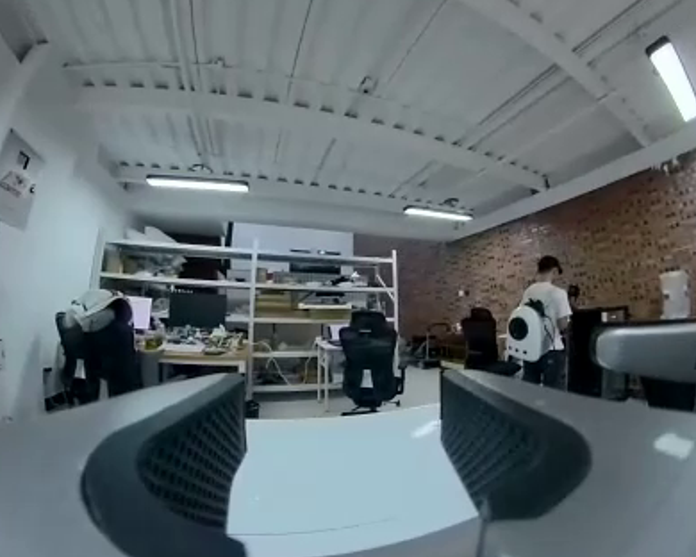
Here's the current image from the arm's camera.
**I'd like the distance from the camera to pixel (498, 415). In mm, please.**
63

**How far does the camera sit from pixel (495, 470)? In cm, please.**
5.9

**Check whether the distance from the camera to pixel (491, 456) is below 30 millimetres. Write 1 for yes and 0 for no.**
0

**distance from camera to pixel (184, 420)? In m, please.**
0.056

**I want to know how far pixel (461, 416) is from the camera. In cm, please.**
8.2

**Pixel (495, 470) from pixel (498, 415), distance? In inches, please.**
0.6

